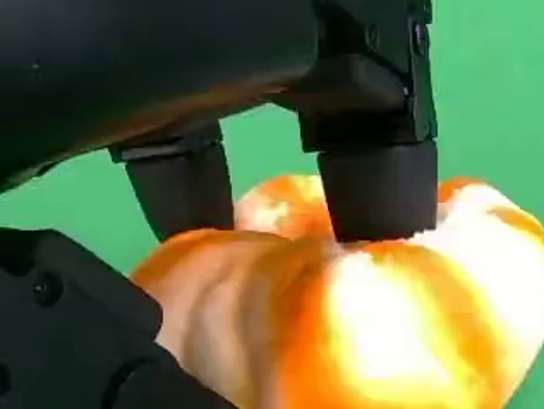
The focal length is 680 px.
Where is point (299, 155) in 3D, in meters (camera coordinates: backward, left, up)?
(-0.292, -0.012, 0.021)

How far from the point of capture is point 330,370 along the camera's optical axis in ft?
0.365

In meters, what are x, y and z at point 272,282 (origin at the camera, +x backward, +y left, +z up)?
(-0.123, 0.000, -0.014)

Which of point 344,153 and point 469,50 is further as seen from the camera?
point 469,50

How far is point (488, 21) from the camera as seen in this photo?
0.401 metres

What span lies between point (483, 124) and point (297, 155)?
0.302 feet

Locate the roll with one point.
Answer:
(373, 335)

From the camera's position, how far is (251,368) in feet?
0.388

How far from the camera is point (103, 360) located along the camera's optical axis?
89mm

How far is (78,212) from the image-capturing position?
0.845 feet

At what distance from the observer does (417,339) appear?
0.117 meters

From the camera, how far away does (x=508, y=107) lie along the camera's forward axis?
0.327 meters

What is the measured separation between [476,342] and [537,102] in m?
0.244

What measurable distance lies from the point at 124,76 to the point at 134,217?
194mm

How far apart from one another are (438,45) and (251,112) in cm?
12.6

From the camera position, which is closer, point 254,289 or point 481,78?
point 254,289

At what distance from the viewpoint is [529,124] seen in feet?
1.036

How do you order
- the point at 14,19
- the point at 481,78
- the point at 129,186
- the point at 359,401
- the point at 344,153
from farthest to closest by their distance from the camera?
1. the point at 481,78
2. the point at 129,186
3. the point at 344,153
4. the point at 359,401
5. the point at 14,19
